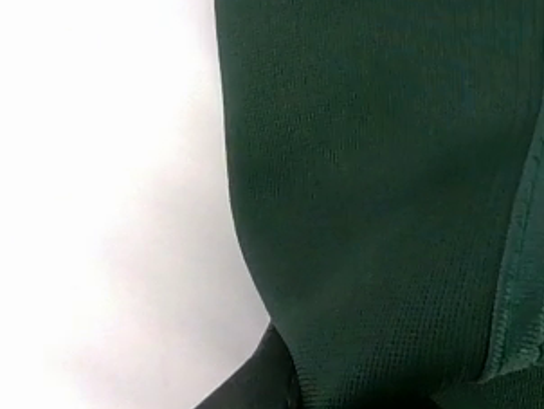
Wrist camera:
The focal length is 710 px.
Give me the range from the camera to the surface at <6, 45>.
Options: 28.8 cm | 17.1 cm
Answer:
17.1 cm
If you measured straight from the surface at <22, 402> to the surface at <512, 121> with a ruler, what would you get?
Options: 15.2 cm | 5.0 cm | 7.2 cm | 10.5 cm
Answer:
15.2 cm
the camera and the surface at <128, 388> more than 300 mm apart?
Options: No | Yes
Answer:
No
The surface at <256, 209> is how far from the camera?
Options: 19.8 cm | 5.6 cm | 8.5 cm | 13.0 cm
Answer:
13.0 cm
